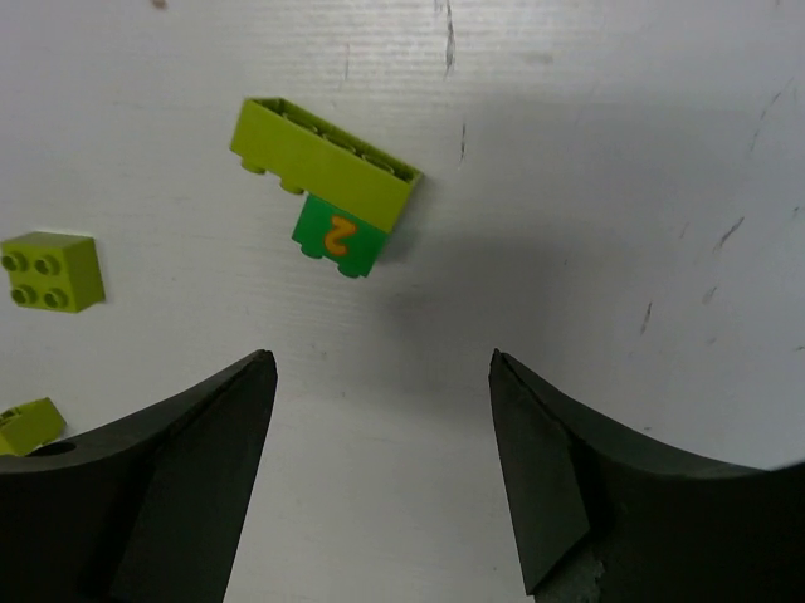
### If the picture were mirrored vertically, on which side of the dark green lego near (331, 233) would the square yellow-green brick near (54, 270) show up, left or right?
left

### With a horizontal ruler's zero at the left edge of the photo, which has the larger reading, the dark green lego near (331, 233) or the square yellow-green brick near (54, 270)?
the dark green lego

